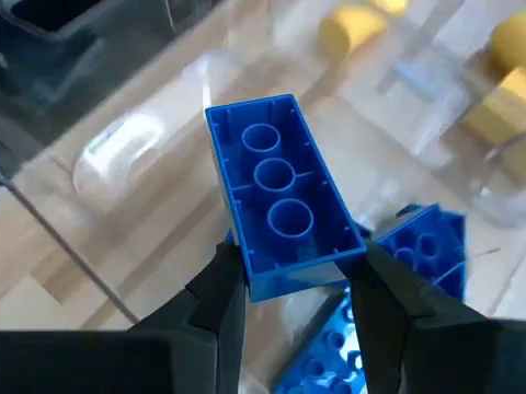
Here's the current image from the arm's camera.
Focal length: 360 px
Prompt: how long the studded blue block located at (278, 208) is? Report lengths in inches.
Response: 2.4in end to end.

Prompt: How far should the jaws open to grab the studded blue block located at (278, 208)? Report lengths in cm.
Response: About 3.0cm.

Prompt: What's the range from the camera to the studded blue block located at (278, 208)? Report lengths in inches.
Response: It's about 3.9in away.

